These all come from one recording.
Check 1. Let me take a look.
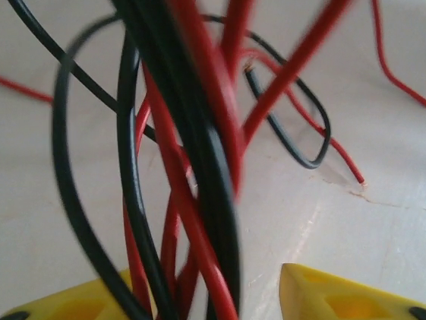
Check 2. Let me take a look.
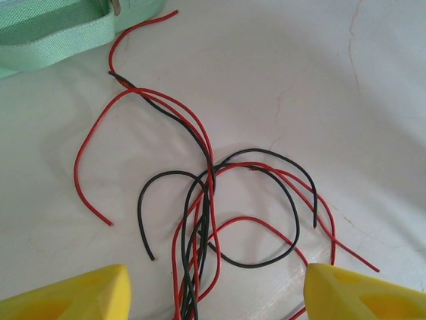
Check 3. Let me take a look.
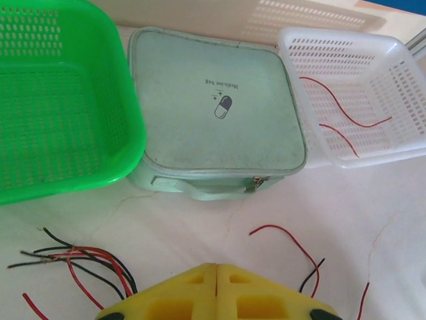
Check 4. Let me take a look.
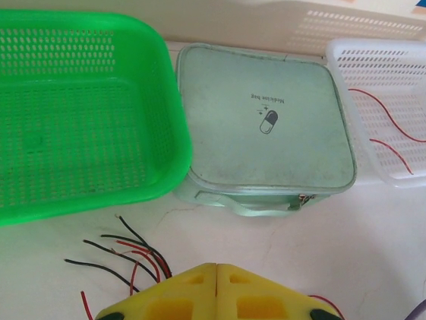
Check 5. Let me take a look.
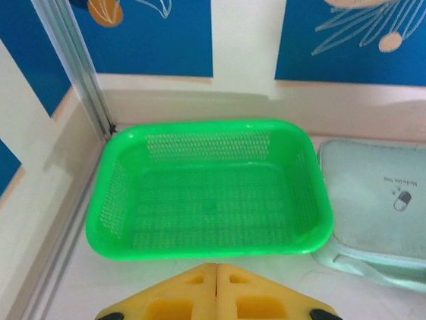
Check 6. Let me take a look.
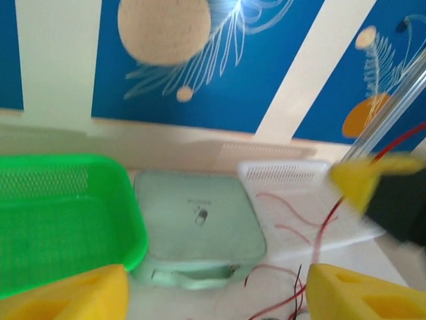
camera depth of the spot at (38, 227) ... 545 mm
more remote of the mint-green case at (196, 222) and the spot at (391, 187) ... The mint-green case at (196, 222)
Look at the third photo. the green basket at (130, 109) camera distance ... 357 mm
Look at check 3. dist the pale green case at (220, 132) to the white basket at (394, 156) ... 303 mm
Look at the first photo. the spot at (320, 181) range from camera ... 154 mm
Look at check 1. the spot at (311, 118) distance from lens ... 160 mm
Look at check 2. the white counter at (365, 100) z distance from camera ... 344 mm
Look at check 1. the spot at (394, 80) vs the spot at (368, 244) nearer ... The spot at (368, 244)
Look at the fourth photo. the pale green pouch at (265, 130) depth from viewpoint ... 409 mm
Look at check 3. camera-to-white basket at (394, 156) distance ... 489 mm
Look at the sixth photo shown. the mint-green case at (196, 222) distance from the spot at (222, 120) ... 286 mm
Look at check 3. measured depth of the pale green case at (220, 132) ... 404 mm
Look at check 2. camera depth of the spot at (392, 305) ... 70 mm
